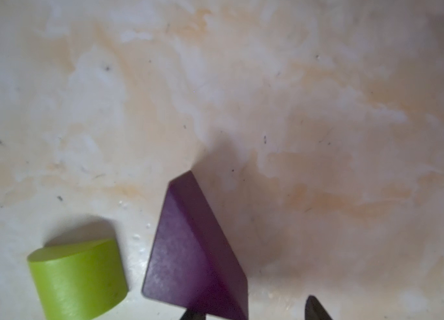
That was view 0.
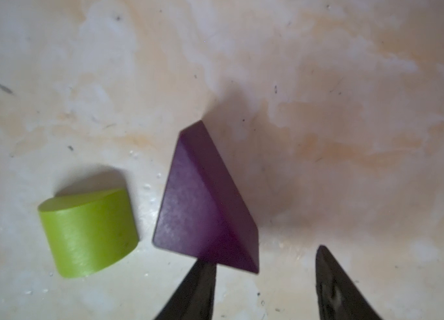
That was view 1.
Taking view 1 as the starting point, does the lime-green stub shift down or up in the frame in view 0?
down
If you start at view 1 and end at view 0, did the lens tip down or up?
up
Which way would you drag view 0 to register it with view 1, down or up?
up
